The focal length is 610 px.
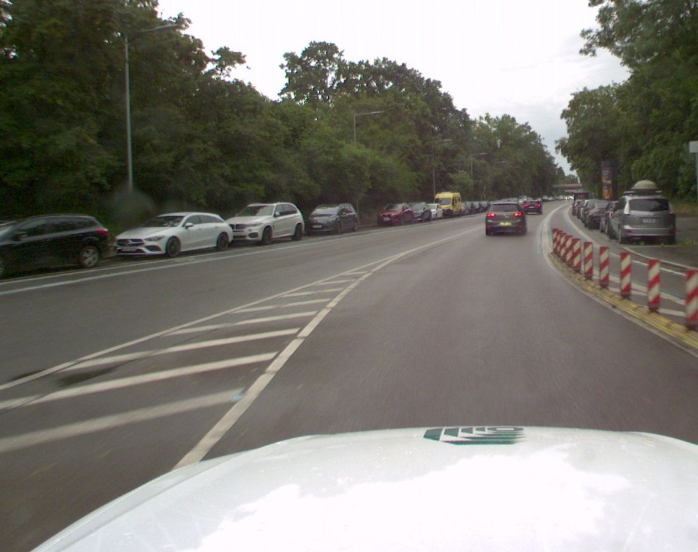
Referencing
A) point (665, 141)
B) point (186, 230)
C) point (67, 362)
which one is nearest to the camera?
point (67, 362)

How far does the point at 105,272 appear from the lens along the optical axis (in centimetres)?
1651

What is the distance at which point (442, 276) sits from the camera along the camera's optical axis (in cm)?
1199

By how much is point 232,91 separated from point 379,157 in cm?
1801

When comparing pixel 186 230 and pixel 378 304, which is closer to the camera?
pixel 378 304

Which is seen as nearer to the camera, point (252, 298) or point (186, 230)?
point (252, 298)

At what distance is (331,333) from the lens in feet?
24.1

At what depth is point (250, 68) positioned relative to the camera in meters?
32.5

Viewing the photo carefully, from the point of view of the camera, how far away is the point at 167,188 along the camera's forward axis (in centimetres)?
2912

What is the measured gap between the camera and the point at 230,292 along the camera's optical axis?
1149cm

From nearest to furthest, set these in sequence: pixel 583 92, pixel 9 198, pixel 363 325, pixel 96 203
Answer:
pixel 363 325 → pixel 9 198 → pixel 96 203 → pixel 583 92

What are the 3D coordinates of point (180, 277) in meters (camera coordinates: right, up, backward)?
(-3.47, 0.04, -14.26)

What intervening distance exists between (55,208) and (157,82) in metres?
7.61

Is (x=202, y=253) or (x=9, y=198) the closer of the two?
(x=202, y=253)

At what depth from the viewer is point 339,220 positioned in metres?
33.3

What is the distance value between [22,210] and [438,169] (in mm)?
53110

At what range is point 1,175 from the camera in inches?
852

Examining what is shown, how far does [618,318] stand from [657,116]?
3649 centimetres

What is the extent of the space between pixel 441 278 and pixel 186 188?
68.6 feet

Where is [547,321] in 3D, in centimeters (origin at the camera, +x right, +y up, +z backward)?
(240, -55, -711)

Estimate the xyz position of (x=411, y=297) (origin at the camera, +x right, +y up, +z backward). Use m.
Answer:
(1.04, -0.31, -9.65)

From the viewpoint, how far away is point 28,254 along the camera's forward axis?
53.7ft

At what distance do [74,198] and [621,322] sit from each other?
21.2m
